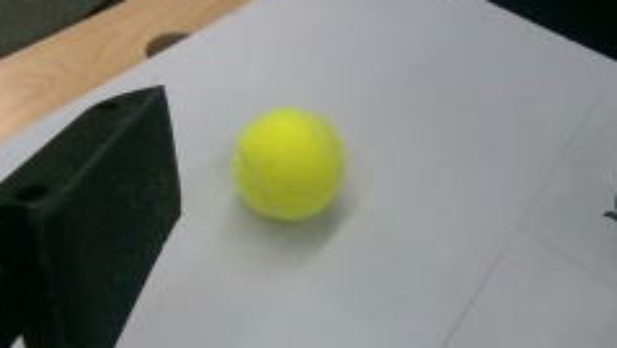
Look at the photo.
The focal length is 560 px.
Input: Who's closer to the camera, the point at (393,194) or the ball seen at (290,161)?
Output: ball seen at (290,161)
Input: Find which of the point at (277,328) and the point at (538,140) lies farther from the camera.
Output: point at (538,140)
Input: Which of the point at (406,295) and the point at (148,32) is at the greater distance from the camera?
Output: point at (148,32)
